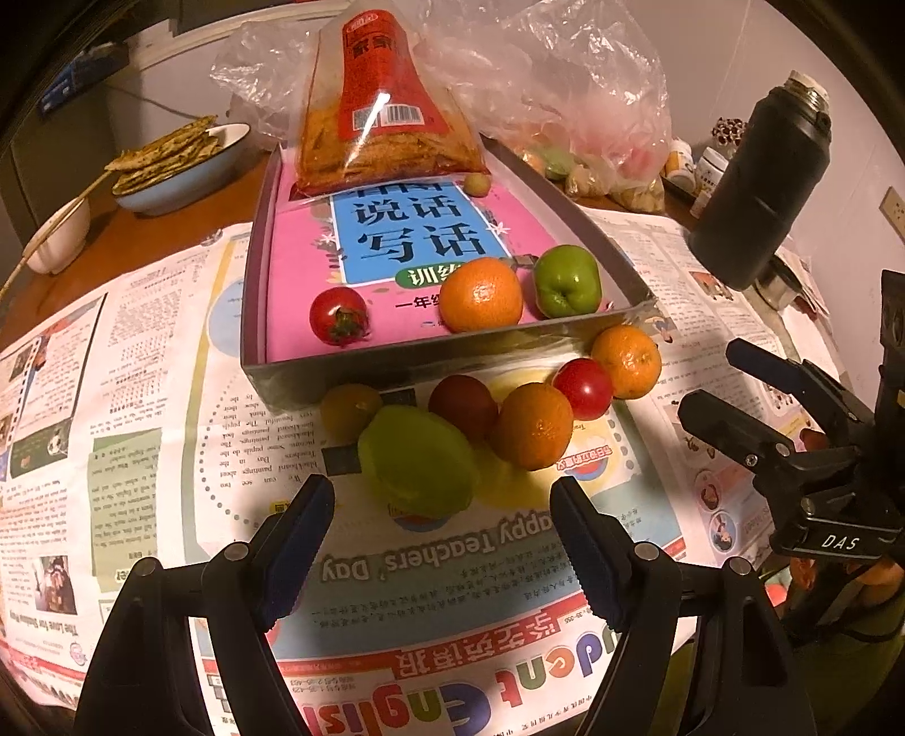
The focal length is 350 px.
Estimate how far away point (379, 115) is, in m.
0.22
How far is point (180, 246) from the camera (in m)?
0.22
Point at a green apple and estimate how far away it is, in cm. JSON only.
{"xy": [567, 281], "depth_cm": 16.3}
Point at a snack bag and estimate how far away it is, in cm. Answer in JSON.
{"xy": [385, 114], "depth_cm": 21.9}
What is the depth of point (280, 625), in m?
0.11
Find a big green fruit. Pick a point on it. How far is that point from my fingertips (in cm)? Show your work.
Where the fingertips would meet: at (445, 478), depth ≈ 13.1 cm
Big green fruit: at (417, 457), depth ≈ 12.1 cm
Forward = object depth - fingertip depth = 12.1 - 13.1 = -1.0 cm
Right of the fingertips ≈ -1.0 cm
Down from the fingertips ≈ -1.0 cm
Straight-line distance = √(forward² + right² + down²) = √((-1.0)² + (-1.0)² + (-1.0)²) = 1.7 cm
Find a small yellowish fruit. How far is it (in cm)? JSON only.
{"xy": [477, 184], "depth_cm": 26.0}
